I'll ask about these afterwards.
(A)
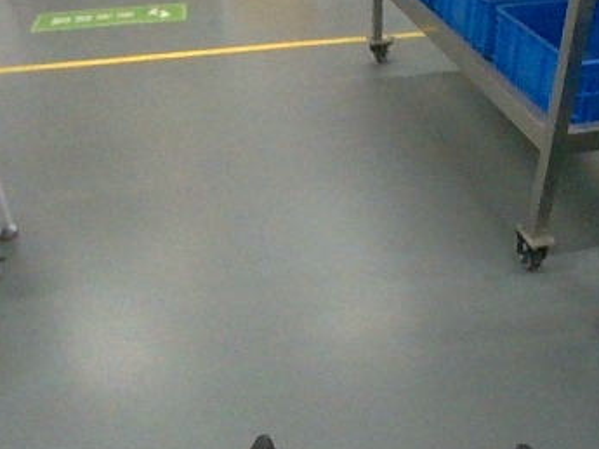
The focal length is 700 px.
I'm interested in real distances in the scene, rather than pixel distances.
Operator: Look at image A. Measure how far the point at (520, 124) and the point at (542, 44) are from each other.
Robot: 0.19 m
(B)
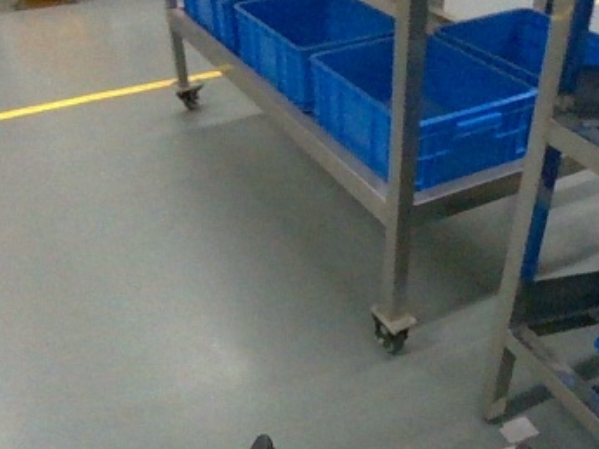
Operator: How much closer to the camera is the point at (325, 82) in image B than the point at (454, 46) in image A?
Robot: 0.52 m
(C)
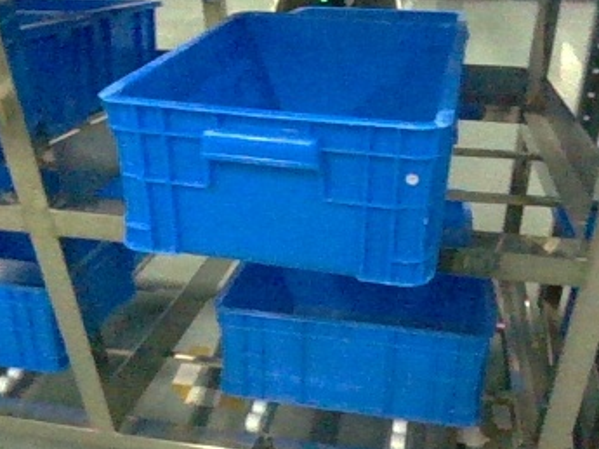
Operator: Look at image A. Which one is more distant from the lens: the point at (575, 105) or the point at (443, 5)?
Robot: The point at (443, 5)
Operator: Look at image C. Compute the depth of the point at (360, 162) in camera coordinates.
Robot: 0.61 m
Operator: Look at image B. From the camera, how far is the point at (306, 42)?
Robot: 2.13 m
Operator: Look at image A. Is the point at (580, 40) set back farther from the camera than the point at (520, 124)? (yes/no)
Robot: No
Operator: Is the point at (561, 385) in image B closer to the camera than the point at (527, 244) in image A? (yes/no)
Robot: Yes
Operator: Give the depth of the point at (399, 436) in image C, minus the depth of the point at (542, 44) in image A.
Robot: -0.59 m
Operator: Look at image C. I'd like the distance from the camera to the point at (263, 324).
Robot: 1.05 m
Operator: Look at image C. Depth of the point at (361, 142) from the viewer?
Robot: 0.60 m
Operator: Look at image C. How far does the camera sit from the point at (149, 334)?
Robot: 1.21 m
